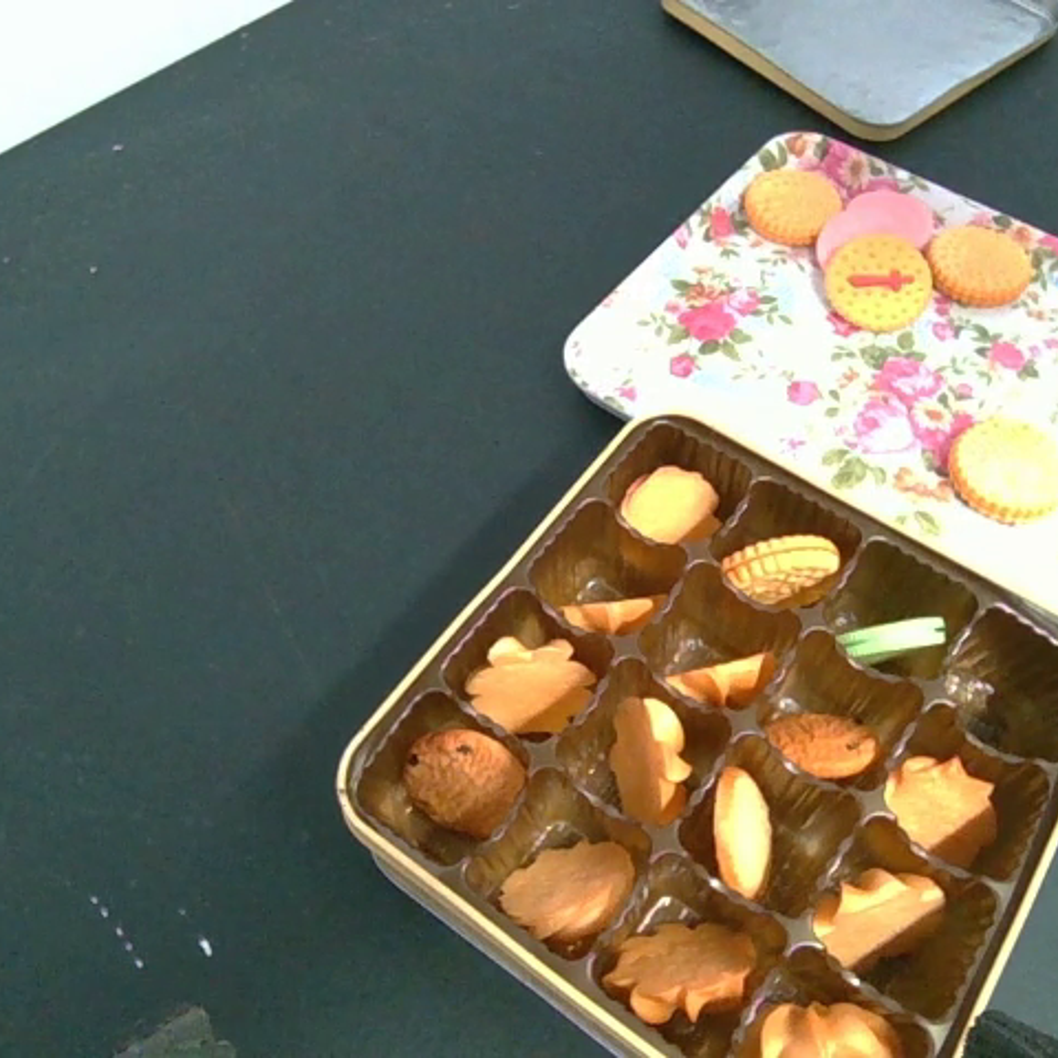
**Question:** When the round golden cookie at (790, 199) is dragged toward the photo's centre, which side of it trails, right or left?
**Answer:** Right.

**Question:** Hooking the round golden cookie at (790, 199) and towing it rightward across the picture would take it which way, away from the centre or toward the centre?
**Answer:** Away from the centre.

